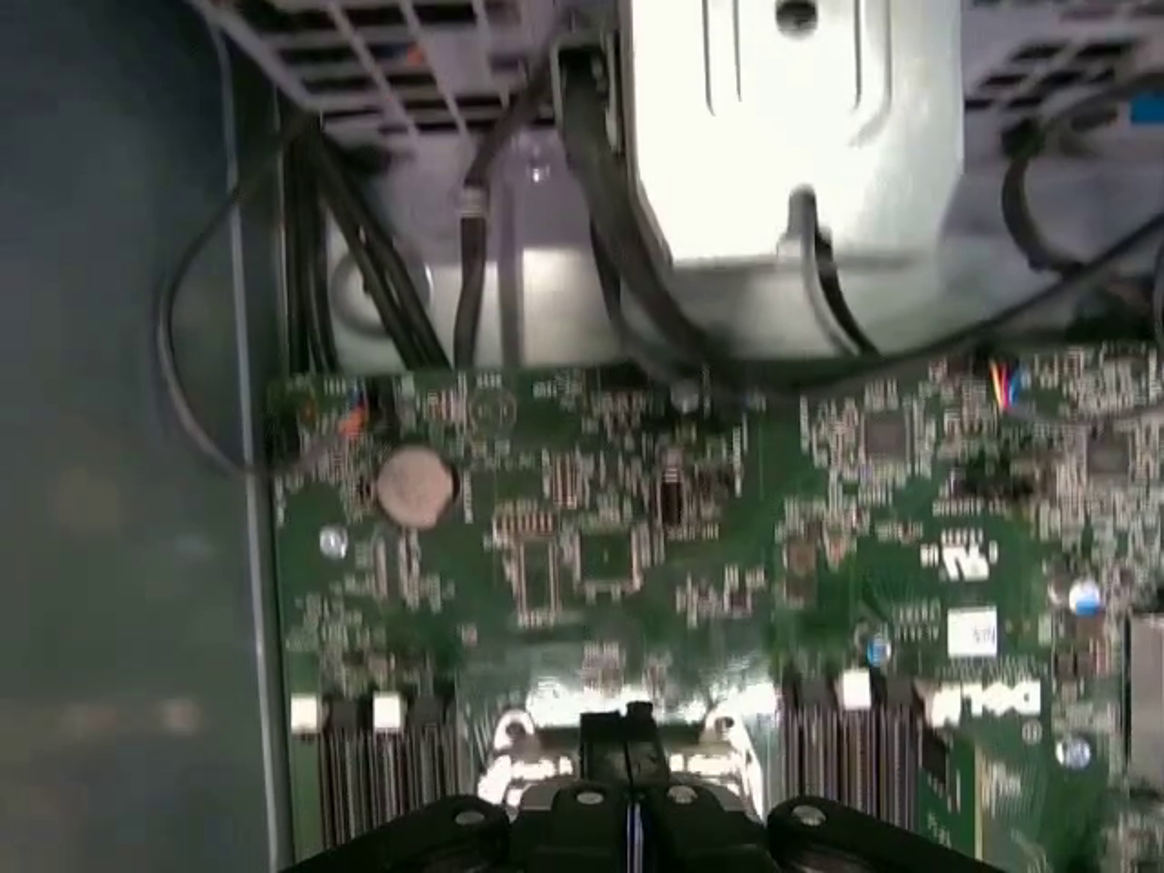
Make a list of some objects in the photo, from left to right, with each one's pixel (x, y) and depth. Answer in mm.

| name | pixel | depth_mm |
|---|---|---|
| black cable | [335, 193] | 193 |
| black cable | [395, 271] | 196 |
| silver coin cell battery | [415, 486] | 185 |
| black cable | [528, 104] | 169 |
| black cable | [582, 124] | 119 |
| black cable | [813, 277] | 199 |
| green circuit board | [912, 601] | 190 |
| black cable | [1021, 226] | 172 |

